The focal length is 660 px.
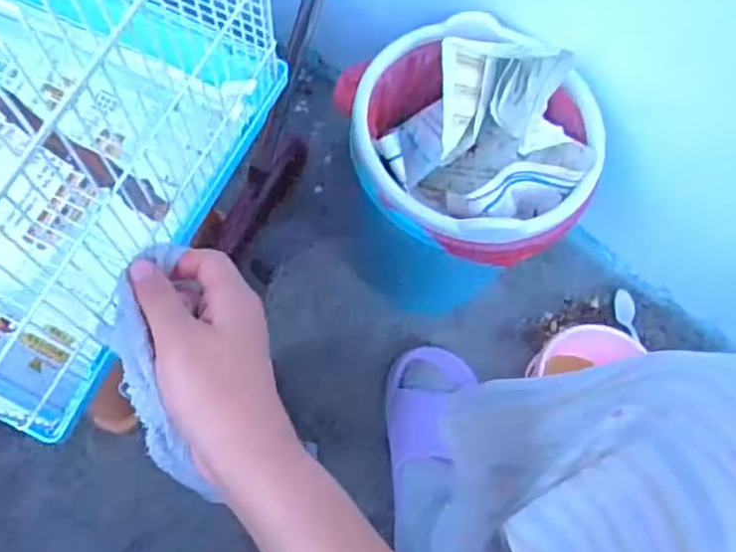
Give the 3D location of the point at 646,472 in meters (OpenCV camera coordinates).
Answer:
(0.123, 0.087, 0.298)

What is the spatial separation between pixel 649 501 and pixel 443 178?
1.478ft

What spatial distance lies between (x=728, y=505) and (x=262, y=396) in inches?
8.09

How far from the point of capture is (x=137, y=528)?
69.5cm

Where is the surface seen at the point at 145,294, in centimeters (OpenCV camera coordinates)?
(-12.0, 1.0, 34.9)

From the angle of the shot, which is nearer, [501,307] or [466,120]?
[466,120]

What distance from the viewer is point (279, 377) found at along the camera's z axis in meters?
0.770

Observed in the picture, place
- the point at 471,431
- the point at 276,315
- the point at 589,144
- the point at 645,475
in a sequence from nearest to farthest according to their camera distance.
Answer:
the point at 645,475, the point at 471,431, the point at 589,144, the point at 276,315

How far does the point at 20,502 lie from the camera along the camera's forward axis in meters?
0.691

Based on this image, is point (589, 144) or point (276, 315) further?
point (276, 315)

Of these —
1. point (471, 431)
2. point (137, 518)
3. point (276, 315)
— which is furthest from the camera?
point (276, 315)

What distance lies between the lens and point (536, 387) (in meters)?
0.461

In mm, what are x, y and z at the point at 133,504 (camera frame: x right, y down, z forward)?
(-256, 250, 704)

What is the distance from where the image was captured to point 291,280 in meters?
0.813

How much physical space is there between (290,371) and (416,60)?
374 millimetres

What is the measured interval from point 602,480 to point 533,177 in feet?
1.203

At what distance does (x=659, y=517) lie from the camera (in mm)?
289

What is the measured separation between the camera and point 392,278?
2.625 ft

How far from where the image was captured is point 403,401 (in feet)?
2.453

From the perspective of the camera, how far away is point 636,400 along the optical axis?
0.326 meters

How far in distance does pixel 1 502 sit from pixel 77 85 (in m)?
0.464

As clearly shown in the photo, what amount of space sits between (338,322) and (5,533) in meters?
0.424
